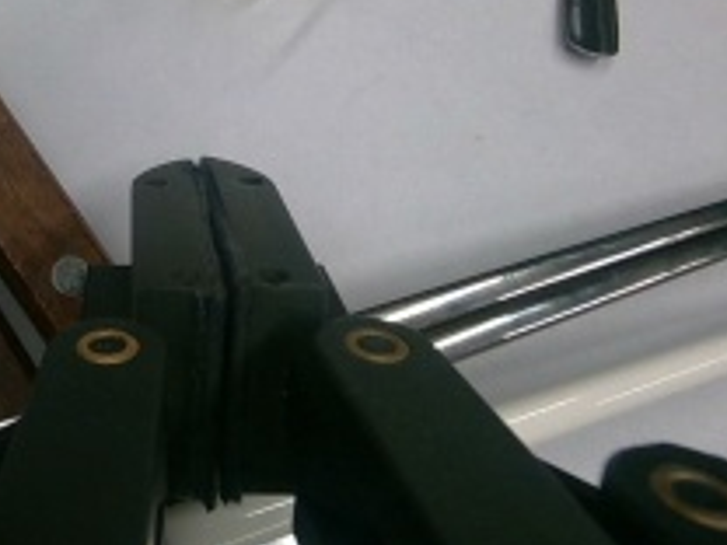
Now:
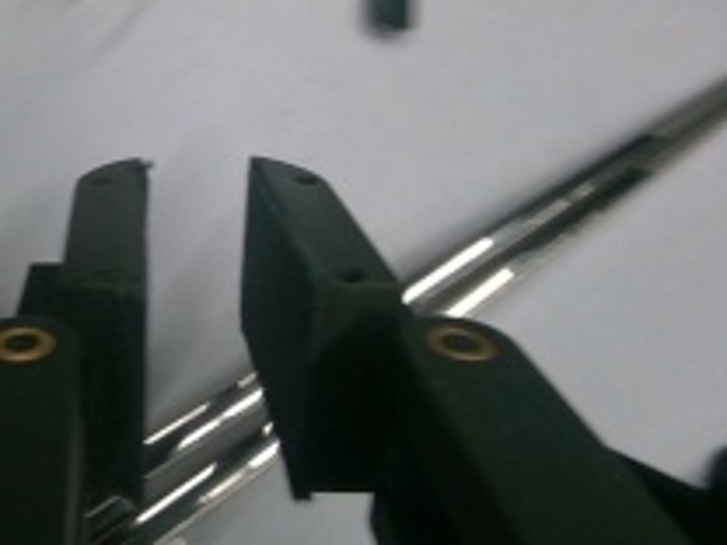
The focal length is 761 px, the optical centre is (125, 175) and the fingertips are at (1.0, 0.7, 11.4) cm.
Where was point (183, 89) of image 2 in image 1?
[367, 105]
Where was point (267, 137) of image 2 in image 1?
[458, 163]
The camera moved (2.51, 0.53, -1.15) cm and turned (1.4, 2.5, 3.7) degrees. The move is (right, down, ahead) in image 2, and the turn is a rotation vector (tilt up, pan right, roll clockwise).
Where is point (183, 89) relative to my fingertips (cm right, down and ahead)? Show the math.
In image 1: (367, 105)
Lens distortion: small
With the camera's turn undone = (367, 105) rotated by (-1.4, -2.5, -3.7) degrees = (326, 110)
Parallax in x = 326 − 183 = 143 px
Pixels from centre = 326 − 125 = 201 px
Depth = (focal length × move right − pixels from centre × move ahead) / parallax = (761 × 2.51 − 201 × (-1.15)) / 143 = (1910.11 − (-231.15)) / 143 = 2141.26 / 143 = 15.0 cm
Right of the camera = (x − centre x) × depth / focal length = (183 − 125) × 15.0 / 761 = 1.1 cm
Down from the camera = (y − centre y) × depth / focal length = (89 − 175) × 15.0 / 761 = -1.7 cm
Offset = (right, down, depth) − fingertips = (1.1, -1.7, 15.0) − (1.0, 0.7, 11.4) = (0.1, -2.4, 3.6) cm
Between the fingers? no
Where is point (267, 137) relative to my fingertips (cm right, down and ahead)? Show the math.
In image 1: (458, 163)
Lens distortion: small
With the camera's turn undone = (458, 163) rotated by (-1.4, -2.5, -3.7) degrees = (418, 162)
Parallax in x = 418 − 267 = 151 px
Pixels from centre = 418 − 125 = 293 px
Depth = (focal length × move right − pixels from centre × move ahead) / parallax = (761 × 2.51 − 293 × (-1.15)) / 151 = (1910.11 − (-336.95)) / 151 = 2247.06 / 151 = 14.9 cm
Right of the camera = (x − centre x) × depth / focal length = (267 − 125) × 14.9 / 761 = 2.8 cm
Down from the camera = (y − centre y) × depth / focal length = (137 − 175) × 14.9 / 761 = -0.7 cm
Offset = (right, down, depth) − fingertips = (2.8, -0.7, 14.9) − (1.0, 0.7, 11.4) = (1.8, -1.4, 3.5) cm
Between the fingers? no
